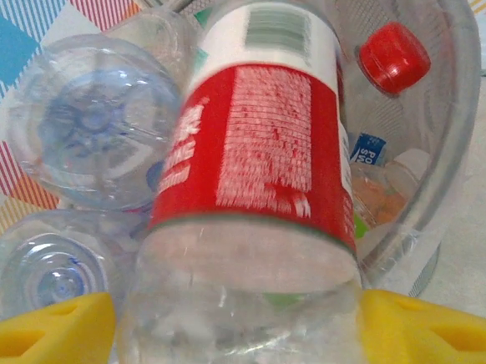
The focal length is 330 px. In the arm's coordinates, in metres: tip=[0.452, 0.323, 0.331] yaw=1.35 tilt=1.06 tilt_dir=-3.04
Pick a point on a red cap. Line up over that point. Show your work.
Red cap: at (394, 56)
Where the gripper would land: (235, 308)
Error right in the picture ≈ 0.062 m
Error up in the picture ≈ 0.106 m
Picture right, in the arm's axes = (cos(yaw), sin(yaw)) = (cos(1.35), sin(1.35)) = (0.219, 0.976)
Picture up, in the arm's axes = (-sin(yaw), cos(yaw)) = (-0.976, 0.219)
Move = error right * picture right + error up * picture up = 0.062 * (0.219, 0.976) + 0.106 * (-0.976, 0.219) = (-0.090, 0.084) m
Goal = tip + move = (0.452, 0.323) + (-0.090, 0.084) = (0.362, 0.407) m
Length of the move = sqrt((-0.090)^2 + 0.084^2) = 0.123 m
Lined up before moving (within 0.02 m)? 0.123 >= 0.02, so no
